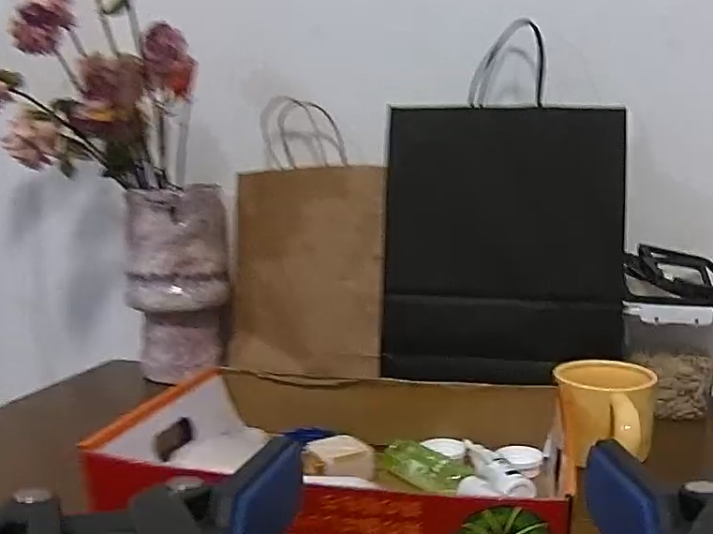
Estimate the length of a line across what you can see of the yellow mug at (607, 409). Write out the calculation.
True span ≈ 8.2 cm
Edges: (560, 416), (653, 403)
Span in pixels = √((653 - 560)² + (416 - 403)²) = 94 px
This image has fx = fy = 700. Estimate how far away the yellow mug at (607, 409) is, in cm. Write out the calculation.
Depth = focal length · true span / span in pixels = 700 · 8.2 / 94 = 61.1 cm
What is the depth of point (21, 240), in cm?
96.7
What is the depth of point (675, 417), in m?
0.716
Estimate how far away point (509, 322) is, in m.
0.720
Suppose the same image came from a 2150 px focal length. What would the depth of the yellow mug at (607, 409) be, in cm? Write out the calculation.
Depth = focal length · true span / span in pixels = 2150 · 8.2 / 94 = 187.6 cm
